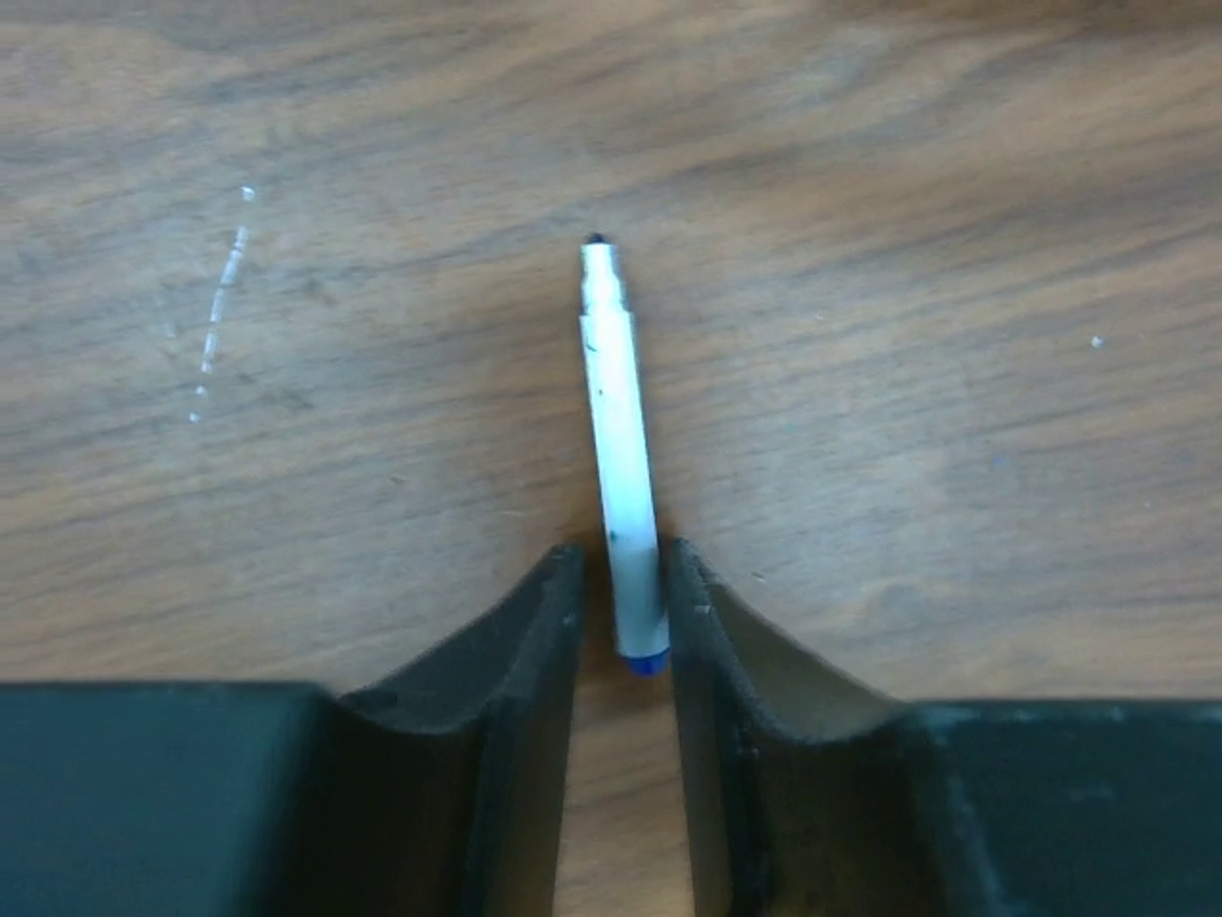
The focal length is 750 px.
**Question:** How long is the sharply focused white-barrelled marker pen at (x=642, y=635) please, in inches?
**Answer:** 3.4 in

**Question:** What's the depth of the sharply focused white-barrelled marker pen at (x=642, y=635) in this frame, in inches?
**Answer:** 5.8 in

